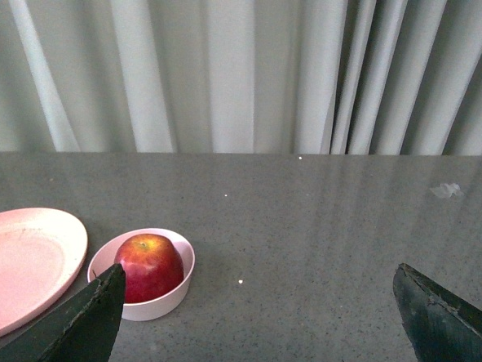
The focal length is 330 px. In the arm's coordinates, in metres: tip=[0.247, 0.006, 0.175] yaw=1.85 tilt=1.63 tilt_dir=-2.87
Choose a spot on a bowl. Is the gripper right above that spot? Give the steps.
Bowl: at (152, 310)
Where the gripper would land: below the picture
Offset right in the picture ≈ -0.100 m
Offset up in the picture ≈ 0.176 m
Picture right, in the arm's axes = (cos(yaw), sin(yaw)) = (cos(1.85), sin(1.85)) = (-0.276, 0.961)
Picture up, in the arm's axes = (-sin(yaw), cos(yaw)) = (-0.961, -0.276)
Move = offset right × picture right + offset up × picture up = -0.100 × (-0.276, 0.961) + 0.176 × (-0.961, -0.276) = (-0.142, -0.145) m
Goal = tip + move = (0.247, 0.006) + (-0.142, -0.145) = (0.105, -0.139) m
Length of the move = √((-0.142)² + (-0.145)²) = 0.203 m
Lined up (within 0.02 m)? 0.203 ≥ 0.02, so no
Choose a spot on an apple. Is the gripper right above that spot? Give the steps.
Apple: at (149, 259)
Where the gripper would land: below the picture
Offset right in the picture ≈ -0.100 m
Offset up in the picture ≈ 0.197 m
Picture right, in the arm's axes = (cos(yaw), sin(yaw)) = (cos(1.85), sin(1.85)) = (-0.276, 0.961)
Picture up, in the arm's axes = (-sin(yaw), cos(yaw)) = (-0.961, -0.276)
Move = offset right × picture right + offset up × picture up = -0.100 × (-0.276, 0.961) + 0.197 × (-0.961, -0.276) = (-0.162, -0.150) m
Goal = tip + move = (0.247, 0.006) + (-0.162, -0.150) = (0.085, -0.144) m
Length of the move = √((-0.162)² + (-0.150)²) = 0.221 m
Lined up (within 0.02 m)? 0.221 ≥ 0.02, so no
